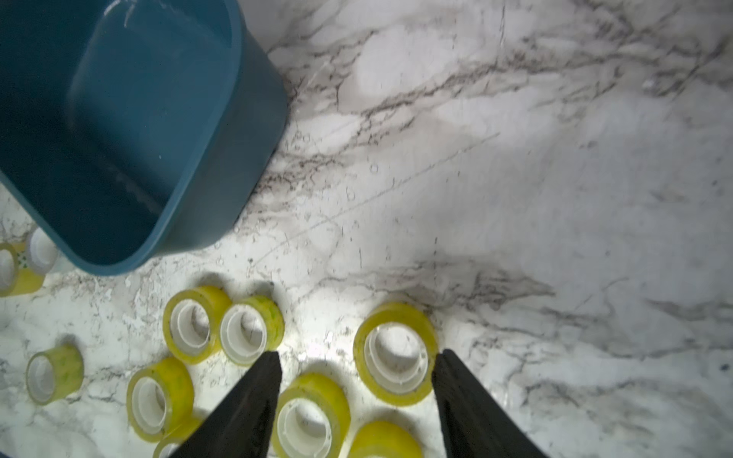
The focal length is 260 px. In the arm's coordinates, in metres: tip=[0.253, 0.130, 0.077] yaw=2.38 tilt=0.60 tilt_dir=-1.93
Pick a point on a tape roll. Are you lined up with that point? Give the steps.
Tape roll: pixel (395, 376)
Where the gripper would land if lowered straight down: (383, 328)
Offset right in the picture ≈ 0.005 m
Offset up in the picture ≈ -0.031 m
Picture right, in the arm's axes = (cos(yaw), sin(yaw)) = (cos(2.38), sin(2.38)) = (-0.724, 0.690)
Picture up, in the arm's axes = (-sin(yaw), cos(yaw)) = (-0.690, -0.724)
Move = offset right · picture right + offset up · picture up = 0.005 · (-0.724, 0.690) + (-0.031) · (-0.690, -0.724) = (0.018, 0.026) m
Target = tip + move = (0.253, 0.130) + (0.018, 0.026) = (0.271, 0.156) m
Length of the move = √(0.018² + 0.026²) = 0.032 m
Lined up (within 0.02 m)? 0.032 ≥ 0.02, so no
